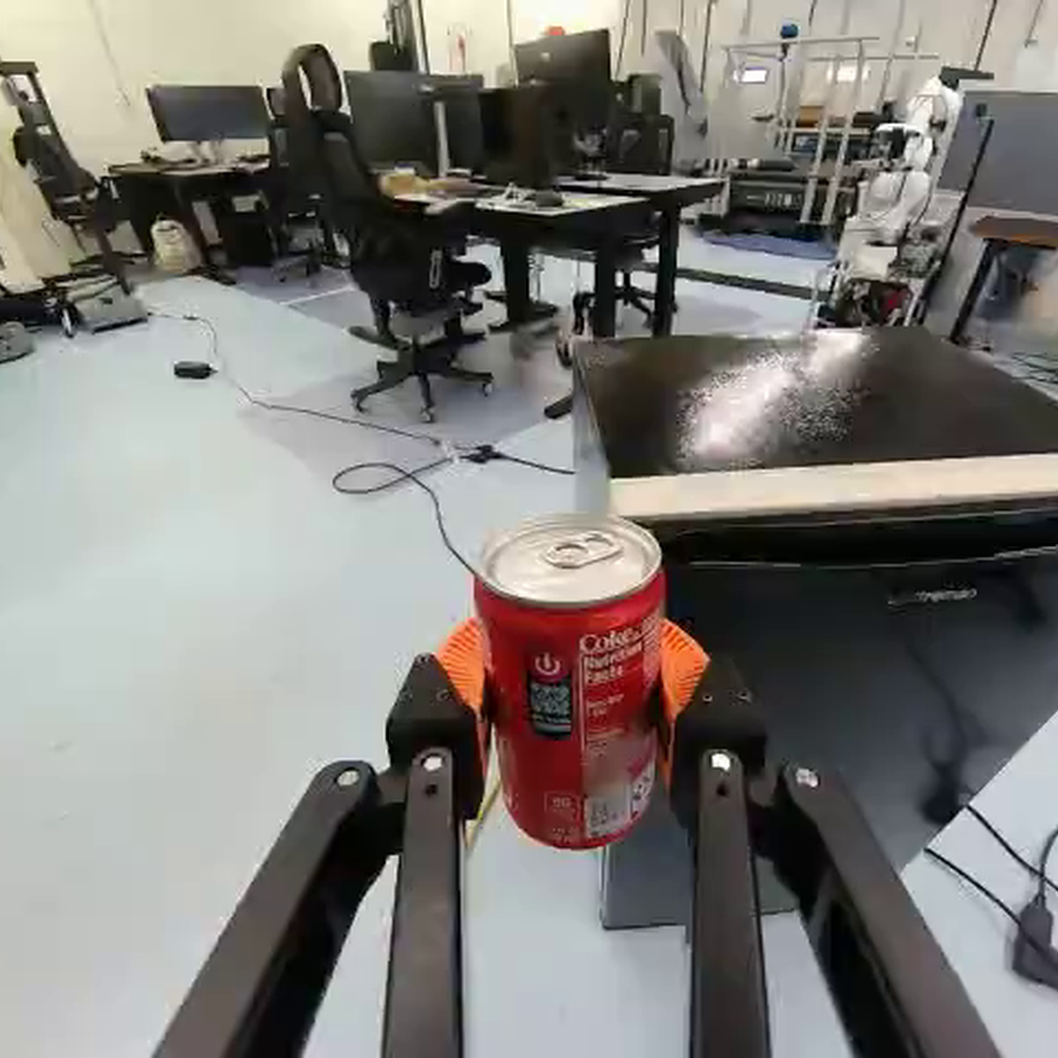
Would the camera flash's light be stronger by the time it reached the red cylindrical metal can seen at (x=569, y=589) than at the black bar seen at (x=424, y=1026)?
no

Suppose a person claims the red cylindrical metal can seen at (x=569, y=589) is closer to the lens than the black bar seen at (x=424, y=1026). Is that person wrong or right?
wrong

